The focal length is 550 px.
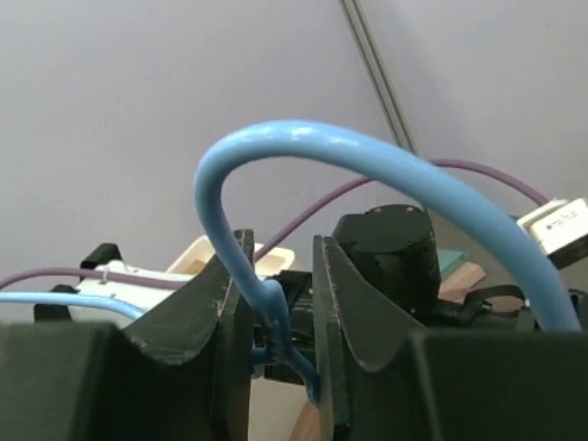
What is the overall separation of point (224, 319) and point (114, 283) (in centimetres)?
42.3

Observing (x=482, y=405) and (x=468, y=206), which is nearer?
(x=482, y=405)

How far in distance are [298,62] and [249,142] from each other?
100.4 cm

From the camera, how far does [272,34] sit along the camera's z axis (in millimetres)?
1000

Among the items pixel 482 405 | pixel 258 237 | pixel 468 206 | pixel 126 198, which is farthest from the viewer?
pixel 258 237

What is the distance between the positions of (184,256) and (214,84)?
30.6 cm

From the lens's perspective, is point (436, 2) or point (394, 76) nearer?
point (436, 2)

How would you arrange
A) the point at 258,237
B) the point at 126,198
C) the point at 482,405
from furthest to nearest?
the point at 258,237, the point at 126,198, the point at 482,405

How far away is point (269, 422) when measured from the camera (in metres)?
0.716

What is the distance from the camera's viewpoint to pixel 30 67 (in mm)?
800

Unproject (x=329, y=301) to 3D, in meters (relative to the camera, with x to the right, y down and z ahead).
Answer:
(0.006, 0.014, 0.099)

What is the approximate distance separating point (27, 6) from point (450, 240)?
2.818 ft

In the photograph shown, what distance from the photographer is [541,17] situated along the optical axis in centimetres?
79.0

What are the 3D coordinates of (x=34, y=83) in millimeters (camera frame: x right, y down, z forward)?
(-390, -206, 807)

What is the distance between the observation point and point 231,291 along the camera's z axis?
102 millimetres

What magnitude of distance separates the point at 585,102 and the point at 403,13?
0.362 metres

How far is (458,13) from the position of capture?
89.8 cm

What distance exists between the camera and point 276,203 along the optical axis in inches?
41.87

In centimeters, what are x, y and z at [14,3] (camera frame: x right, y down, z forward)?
(-40.9, -31.7, 77.5)

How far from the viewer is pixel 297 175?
3.539ft

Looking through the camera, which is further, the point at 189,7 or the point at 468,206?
the point at 189,7

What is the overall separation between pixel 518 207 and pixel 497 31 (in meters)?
0.361

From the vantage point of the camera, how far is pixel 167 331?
82 millimetres
